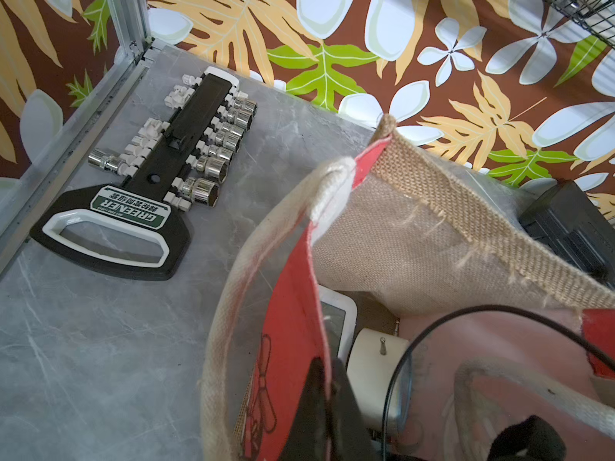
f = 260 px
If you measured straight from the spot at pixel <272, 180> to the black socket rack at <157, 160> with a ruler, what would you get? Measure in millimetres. 144 mm
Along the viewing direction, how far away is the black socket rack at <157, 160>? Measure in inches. 12.9 in
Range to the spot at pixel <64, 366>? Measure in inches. 9.4 in
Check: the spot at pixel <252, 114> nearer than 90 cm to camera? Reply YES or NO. YES
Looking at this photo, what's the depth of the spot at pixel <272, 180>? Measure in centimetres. 38.3 cm
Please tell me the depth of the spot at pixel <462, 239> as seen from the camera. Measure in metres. 0.177 m
